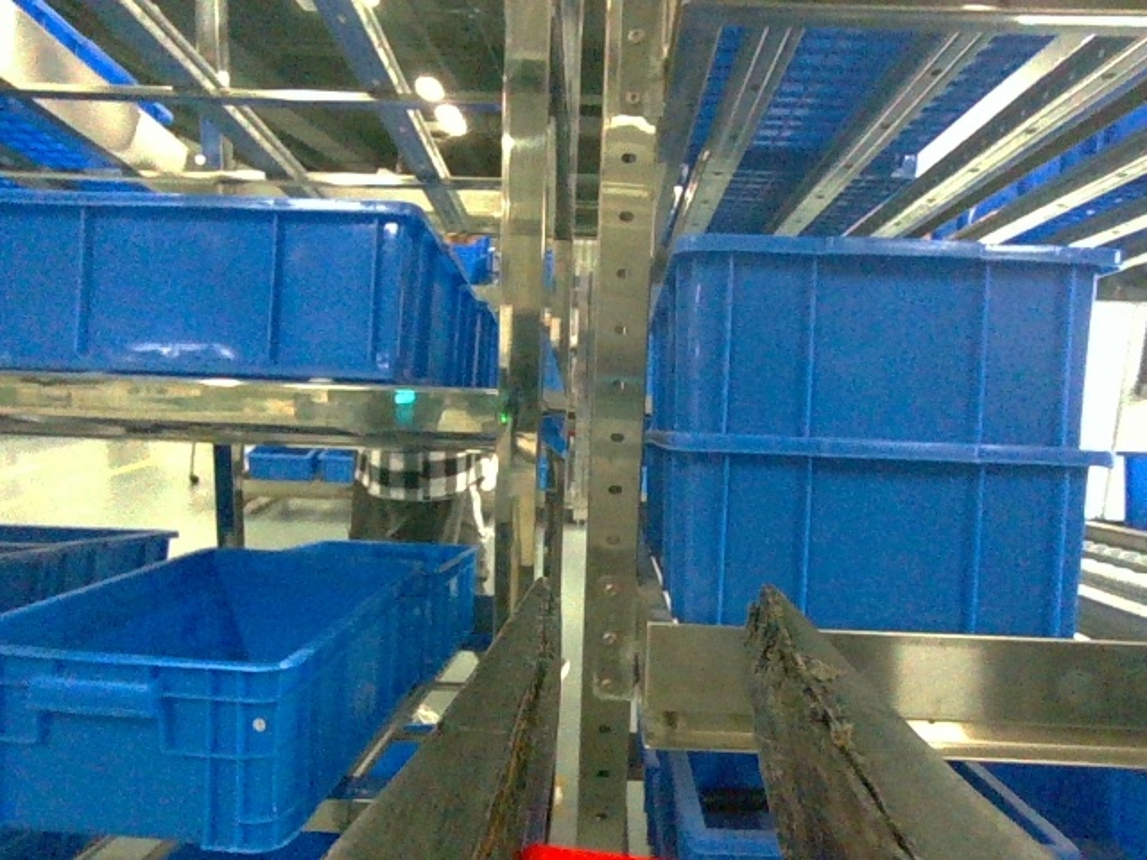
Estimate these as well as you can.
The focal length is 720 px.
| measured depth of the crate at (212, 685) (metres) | 0.585 |
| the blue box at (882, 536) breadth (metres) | 0.149 |
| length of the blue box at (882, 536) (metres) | 0.329 |
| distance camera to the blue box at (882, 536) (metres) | 0.573 |
